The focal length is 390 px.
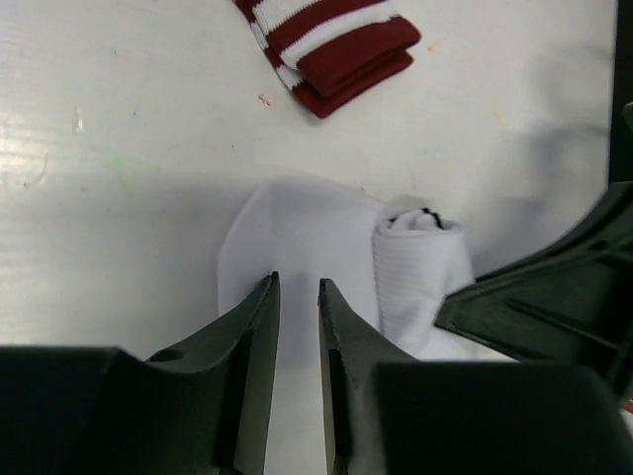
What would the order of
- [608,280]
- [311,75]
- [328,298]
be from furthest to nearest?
[608,280] > [311,75] > [328,298]

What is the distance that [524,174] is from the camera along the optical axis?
27.1 cm

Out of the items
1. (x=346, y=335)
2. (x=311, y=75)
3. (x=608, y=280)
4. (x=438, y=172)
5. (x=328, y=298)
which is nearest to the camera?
(x=346, y=335)

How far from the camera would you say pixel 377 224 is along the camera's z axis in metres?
0.202

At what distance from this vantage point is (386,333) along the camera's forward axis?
20.1 centimetres

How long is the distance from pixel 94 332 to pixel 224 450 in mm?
88

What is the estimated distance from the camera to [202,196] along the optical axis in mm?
153

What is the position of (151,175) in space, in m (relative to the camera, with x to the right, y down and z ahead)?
(-0.060, -0.024, 0.143)

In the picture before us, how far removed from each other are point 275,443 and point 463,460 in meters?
0.175

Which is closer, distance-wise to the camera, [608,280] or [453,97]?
[608,280]

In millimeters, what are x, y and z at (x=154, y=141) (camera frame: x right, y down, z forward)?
(-59, -36, 142)

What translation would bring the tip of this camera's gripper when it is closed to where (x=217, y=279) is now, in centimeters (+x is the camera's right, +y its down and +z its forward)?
(-3.4, -0.1, 1.0)

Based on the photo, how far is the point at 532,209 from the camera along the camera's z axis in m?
0.280

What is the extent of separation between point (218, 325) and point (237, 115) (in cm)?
9.6

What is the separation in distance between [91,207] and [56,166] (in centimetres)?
1.6

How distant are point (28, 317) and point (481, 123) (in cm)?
24.9

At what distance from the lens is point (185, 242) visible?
0.496 ft

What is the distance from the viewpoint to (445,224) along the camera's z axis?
204mm

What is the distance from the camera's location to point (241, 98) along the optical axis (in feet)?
0.518

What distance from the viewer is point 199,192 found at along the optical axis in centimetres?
15.2

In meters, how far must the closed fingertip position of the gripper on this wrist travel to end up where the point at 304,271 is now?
0.032

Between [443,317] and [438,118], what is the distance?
0.368 ft

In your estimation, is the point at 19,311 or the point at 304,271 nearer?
the point at 19,311

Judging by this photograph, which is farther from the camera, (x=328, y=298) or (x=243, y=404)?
(x=328, y=298)

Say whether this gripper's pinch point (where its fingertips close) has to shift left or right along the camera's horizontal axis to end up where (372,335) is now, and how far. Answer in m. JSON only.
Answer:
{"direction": "right", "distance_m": 0.019}

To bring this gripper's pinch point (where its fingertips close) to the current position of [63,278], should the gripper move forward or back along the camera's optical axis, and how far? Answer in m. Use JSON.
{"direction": "back", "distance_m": 0.019}

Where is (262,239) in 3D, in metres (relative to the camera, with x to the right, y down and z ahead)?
(-0.023, 0.000, 0.169)
